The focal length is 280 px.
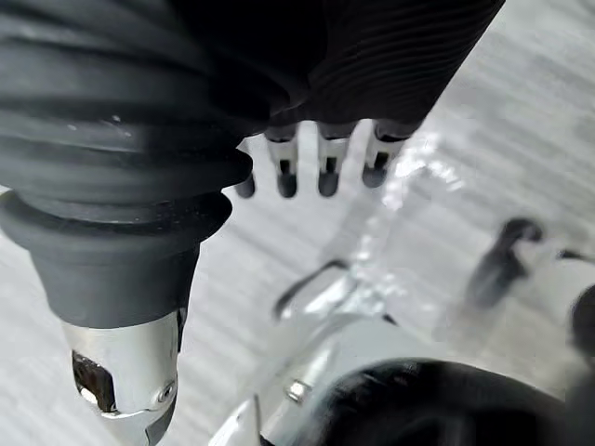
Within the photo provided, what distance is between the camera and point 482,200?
575 mm

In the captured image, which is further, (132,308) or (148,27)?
(132,308)

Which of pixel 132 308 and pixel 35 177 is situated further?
pixel 132 308

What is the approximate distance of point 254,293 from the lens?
2.139ft

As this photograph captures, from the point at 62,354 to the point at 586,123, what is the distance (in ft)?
4.410

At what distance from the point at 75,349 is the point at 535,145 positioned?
2.505 ft

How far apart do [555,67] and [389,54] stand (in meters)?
0.763

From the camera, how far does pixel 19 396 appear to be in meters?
0.802

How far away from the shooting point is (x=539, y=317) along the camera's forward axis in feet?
1.899

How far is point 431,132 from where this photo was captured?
57.9cm

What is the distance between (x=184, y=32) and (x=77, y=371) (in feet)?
0.290

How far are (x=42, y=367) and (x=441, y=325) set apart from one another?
1.045 meters

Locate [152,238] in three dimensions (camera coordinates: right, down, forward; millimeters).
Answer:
(-30, 1, 61)

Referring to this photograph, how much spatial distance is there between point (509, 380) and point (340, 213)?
446mm

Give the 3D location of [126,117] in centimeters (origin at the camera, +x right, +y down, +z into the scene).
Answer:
(-2.7, -1.9, 4.6)

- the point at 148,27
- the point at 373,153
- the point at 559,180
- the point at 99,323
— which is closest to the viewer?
the point at 148,27

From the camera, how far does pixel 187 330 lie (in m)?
0.686

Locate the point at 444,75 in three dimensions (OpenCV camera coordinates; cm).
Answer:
(4.2, -4.4, 7.7)

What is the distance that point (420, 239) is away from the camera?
0.594 meters

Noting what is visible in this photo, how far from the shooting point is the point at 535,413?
0.568 feet

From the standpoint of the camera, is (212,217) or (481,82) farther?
(481,82)

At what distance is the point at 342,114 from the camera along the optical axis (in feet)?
0.299

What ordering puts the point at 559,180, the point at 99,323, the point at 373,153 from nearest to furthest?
the point at 99,323
the point at 373,153
the point at 559,180
